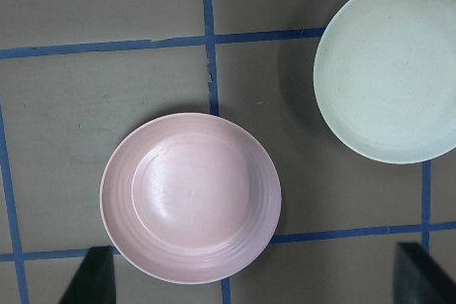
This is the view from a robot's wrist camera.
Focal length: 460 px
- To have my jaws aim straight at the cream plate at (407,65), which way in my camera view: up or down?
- up
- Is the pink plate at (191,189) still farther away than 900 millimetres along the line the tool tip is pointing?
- nope
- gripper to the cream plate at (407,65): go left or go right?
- right
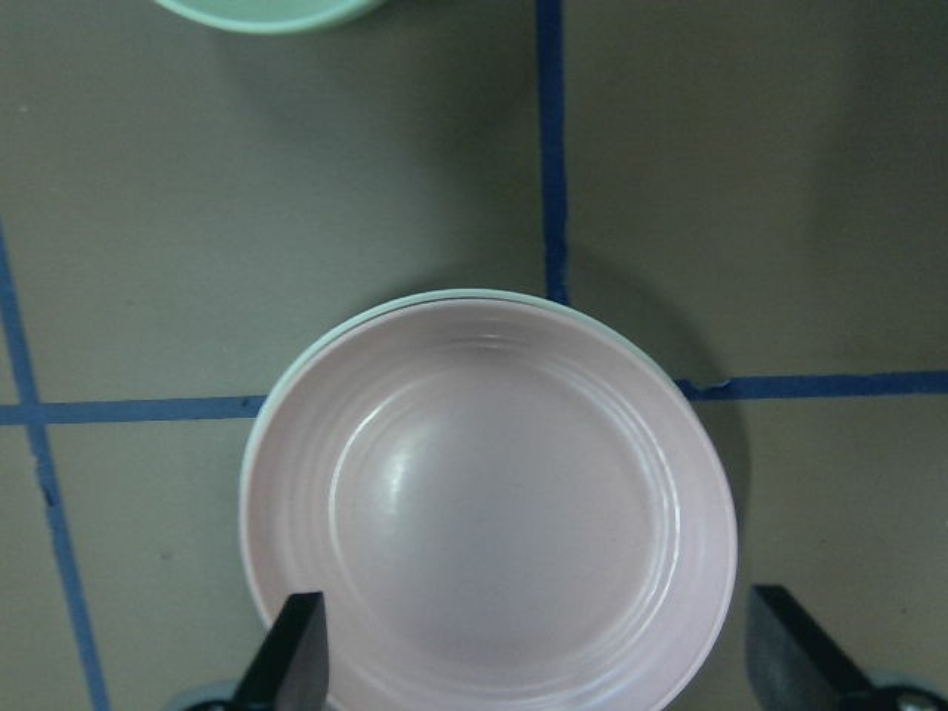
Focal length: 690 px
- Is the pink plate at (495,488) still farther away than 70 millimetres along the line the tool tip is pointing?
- yep
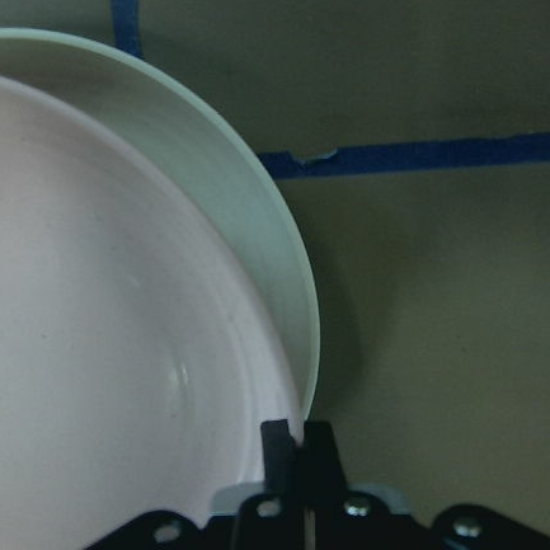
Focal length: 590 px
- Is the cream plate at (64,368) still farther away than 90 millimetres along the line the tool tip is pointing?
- nope
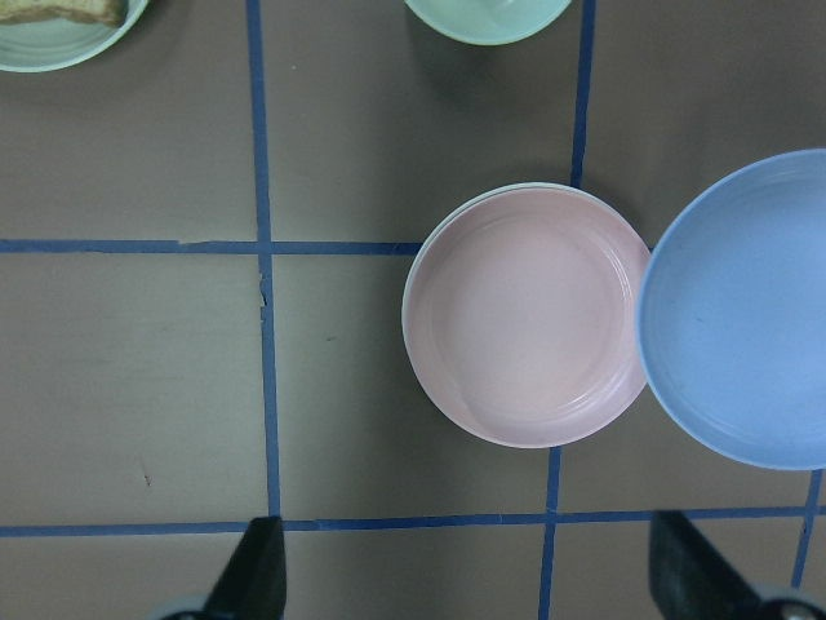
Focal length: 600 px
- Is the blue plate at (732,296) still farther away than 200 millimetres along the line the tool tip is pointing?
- yep
